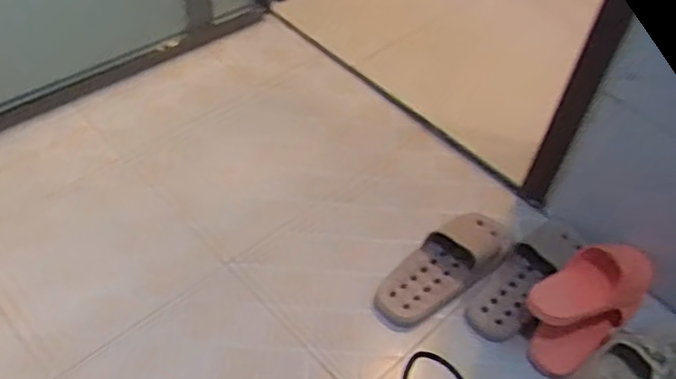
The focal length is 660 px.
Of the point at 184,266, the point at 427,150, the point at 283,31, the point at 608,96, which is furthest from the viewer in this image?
the point at 283,31

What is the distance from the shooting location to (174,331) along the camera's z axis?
3.233 feet

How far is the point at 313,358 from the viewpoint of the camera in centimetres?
100.7

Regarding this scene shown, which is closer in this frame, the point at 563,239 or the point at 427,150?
the point at 563,239

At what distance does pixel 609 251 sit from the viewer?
1.08m

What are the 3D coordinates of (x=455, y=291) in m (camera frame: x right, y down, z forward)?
(0.192, 0.167, 1.087)

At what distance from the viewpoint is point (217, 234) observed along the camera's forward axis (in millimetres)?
1121

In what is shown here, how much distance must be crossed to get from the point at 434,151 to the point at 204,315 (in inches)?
22.63

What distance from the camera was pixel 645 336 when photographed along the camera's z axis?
1.00 m

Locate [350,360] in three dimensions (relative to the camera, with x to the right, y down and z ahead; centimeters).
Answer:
(1.9, 26.2, 101.3)

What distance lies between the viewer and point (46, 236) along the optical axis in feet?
3.70

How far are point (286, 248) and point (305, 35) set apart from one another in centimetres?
63.7

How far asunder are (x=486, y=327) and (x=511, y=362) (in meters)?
0.07

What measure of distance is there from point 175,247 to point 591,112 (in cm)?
70.1

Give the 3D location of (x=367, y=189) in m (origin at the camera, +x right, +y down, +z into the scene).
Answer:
(0.054, -0.001, 1.222)

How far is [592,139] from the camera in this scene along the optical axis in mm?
1084

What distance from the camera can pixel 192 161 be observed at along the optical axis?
1.19 m

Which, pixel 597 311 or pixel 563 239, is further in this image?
pixel 563 239

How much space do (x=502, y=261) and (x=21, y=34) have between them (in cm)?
111.3

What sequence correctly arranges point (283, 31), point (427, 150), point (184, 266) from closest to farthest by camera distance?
point (184, 266)
point (427, 150)
point (283, 31)

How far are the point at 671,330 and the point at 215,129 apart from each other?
2.801 feet

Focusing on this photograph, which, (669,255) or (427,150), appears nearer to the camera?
(669,255)

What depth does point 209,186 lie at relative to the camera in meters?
1.17
